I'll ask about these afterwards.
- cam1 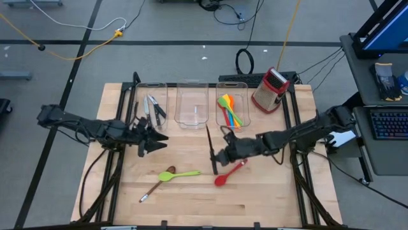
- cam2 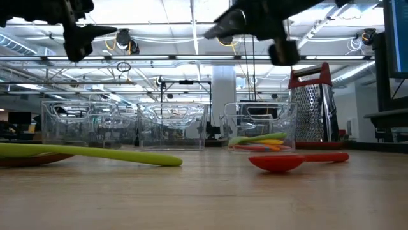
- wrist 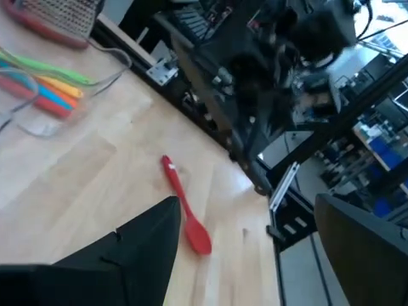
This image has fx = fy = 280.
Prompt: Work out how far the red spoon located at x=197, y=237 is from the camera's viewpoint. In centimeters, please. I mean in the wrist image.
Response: About 42.1 cm.

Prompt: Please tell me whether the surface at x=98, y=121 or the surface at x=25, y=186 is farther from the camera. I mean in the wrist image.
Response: The surface at x=98, y=121.

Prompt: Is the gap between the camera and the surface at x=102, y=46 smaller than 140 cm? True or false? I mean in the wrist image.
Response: True.

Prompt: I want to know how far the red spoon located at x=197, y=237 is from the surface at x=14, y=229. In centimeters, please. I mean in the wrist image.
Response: About 23.4 cm.

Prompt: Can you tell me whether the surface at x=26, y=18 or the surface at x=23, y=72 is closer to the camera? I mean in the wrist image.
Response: The surface at x=23, y=72.

